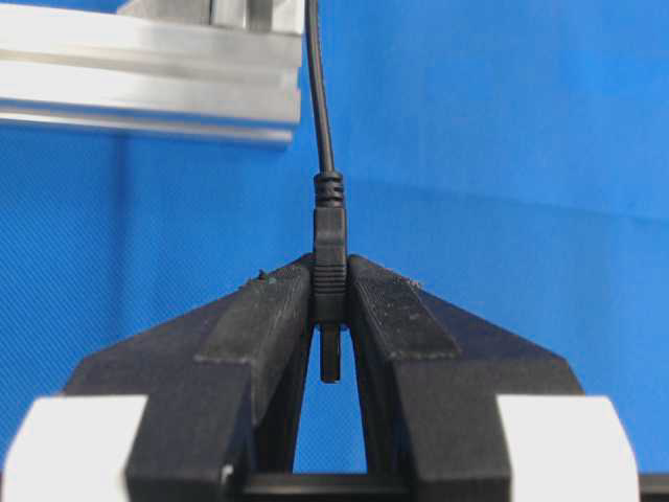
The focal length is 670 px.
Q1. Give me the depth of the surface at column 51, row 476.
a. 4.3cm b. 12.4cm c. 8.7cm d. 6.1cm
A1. d.

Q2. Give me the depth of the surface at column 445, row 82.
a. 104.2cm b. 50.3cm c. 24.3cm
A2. c.

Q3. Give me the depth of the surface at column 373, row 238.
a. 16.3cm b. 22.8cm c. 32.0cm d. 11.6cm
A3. b.

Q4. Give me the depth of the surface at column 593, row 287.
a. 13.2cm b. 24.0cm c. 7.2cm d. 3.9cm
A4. b.

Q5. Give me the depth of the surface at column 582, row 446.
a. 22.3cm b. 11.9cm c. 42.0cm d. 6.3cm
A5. d.

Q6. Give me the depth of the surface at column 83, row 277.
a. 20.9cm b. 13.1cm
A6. a.

